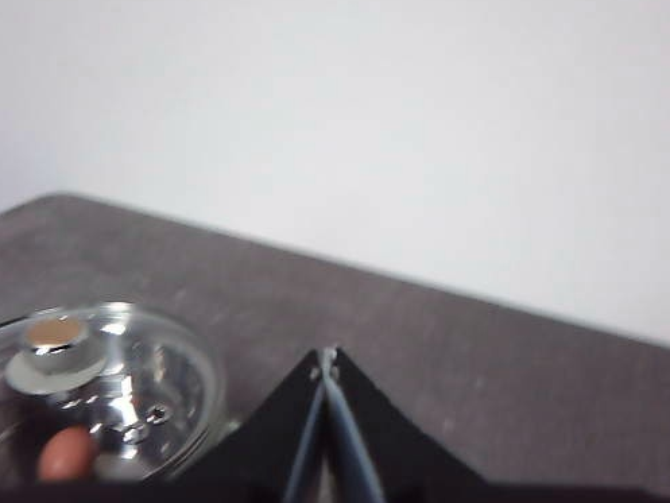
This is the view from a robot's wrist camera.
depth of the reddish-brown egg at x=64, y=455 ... 0.468 m.
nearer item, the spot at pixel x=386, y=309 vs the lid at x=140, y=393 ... The lid at x=140, y=393.
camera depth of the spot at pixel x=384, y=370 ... 0.722 m.
